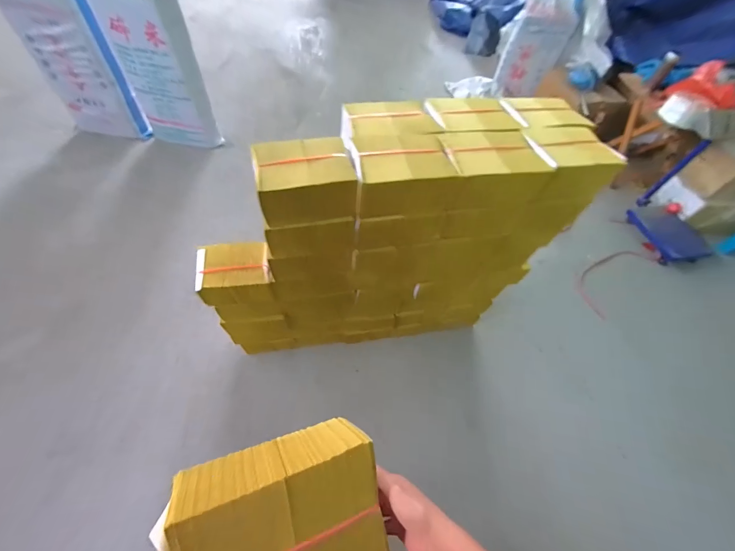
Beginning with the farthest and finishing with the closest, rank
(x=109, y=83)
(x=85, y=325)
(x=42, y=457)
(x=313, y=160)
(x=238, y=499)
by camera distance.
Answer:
(x=109, y=83) → (x=85, y=325) → (x=42, y=457) → (x=313, y=160) → (x=238, y=499)

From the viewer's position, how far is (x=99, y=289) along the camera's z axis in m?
1.320

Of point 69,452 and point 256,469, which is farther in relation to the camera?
point 69,452

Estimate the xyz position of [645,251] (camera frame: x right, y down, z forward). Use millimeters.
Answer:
(1604, -138, 1791)

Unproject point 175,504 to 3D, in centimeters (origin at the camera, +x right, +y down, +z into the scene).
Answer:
(-20.1, 24.1, 32.8)

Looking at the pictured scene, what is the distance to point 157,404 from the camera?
1.222 meters

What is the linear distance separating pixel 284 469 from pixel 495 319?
161.4 centimetres

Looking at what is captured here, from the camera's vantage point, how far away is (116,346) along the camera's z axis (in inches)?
51.18

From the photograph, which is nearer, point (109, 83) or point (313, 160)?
point (313, 160)

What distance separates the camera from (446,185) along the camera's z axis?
731mm

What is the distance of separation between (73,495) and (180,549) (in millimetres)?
1168

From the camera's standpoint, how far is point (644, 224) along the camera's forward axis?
1800 mm

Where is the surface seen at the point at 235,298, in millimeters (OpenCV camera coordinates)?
(-406, 71, 960)

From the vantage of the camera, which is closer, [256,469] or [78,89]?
[256,469]

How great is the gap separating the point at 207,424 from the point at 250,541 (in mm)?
1059

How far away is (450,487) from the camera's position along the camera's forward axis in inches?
45.83

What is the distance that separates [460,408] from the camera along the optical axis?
1298mm

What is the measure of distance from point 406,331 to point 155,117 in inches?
81.80

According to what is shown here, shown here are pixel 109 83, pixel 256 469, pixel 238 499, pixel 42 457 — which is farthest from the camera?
pixel 109 83

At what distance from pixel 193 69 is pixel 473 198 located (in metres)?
1.830

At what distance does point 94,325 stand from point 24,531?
2.205 ft

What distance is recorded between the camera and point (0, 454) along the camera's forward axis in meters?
1.018

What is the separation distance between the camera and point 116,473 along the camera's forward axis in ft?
3.549
